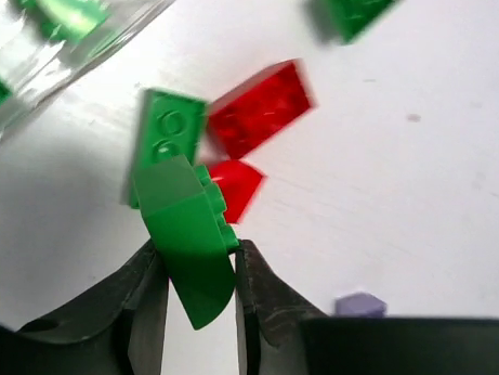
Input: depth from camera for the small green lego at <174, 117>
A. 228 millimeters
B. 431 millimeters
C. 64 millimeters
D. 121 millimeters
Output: A.
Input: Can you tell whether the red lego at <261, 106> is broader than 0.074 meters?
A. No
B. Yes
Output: A.
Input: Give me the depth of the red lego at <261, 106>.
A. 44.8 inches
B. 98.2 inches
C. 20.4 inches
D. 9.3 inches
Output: D.
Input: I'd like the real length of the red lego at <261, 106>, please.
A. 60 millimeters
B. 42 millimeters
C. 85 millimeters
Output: A.
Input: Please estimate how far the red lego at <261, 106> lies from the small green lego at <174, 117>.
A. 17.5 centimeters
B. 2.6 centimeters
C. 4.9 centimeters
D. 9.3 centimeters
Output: C.
